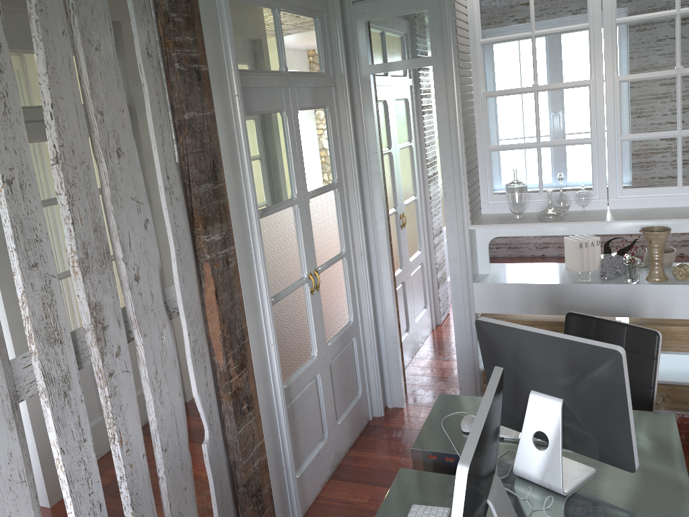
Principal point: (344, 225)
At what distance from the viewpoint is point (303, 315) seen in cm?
304

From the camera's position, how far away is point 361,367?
12.1 ft

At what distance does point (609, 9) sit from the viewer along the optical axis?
10.7 ft

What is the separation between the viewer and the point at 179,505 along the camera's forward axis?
211 centimetres

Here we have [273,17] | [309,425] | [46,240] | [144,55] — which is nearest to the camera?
[46,240]

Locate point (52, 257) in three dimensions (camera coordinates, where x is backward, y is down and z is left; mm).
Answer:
(-1662, 90, 814)

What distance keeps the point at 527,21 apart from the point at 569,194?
1.03 metres

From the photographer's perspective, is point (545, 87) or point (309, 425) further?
point (545, 87)

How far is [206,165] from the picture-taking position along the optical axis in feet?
7.37

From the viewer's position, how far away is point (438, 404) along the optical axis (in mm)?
2414

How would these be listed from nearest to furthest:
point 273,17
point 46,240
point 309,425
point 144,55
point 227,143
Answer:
point 46,240 < point 144,55 < point 227,143 < point 273,17 < point 309,425

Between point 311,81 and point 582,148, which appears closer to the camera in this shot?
point 311,81

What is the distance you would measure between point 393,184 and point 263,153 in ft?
5.91

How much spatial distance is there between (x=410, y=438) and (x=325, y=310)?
3.17 ft

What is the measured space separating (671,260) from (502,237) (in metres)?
3.85

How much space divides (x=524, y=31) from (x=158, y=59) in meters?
2.26

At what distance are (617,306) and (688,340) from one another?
1.25 feet

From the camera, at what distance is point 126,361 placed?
1903 mm

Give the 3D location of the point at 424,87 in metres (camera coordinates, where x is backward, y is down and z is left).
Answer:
(-5.01, -1.15, -0.67)

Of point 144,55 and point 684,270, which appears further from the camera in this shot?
point 684,270

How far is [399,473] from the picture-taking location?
199cm

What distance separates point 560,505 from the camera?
5.73 feet

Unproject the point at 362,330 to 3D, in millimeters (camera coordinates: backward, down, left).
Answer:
(-3692, 650, -110)
